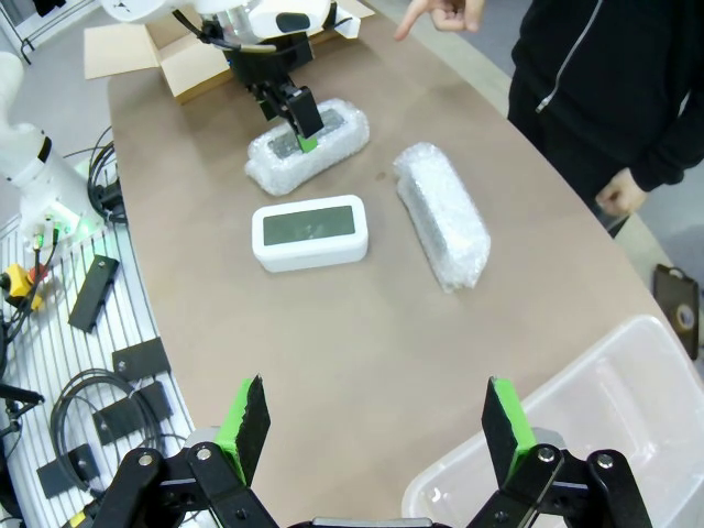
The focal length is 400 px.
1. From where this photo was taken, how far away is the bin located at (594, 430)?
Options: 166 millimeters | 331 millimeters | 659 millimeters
331 millimeters
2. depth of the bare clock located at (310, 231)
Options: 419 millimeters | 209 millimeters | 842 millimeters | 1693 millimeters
419 millimeters
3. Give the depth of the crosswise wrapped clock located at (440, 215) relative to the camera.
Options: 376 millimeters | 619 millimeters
376 millimeters
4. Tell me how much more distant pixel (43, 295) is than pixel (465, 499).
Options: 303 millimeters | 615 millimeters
303 millimeters
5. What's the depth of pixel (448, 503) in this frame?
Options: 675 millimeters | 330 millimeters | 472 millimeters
330 millimeters
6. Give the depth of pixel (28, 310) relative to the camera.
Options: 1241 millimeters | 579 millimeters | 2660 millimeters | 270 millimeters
579 millimeters
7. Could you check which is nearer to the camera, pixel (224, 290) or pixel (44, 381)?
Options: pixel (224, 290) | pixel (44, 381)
pixel (224, 290)
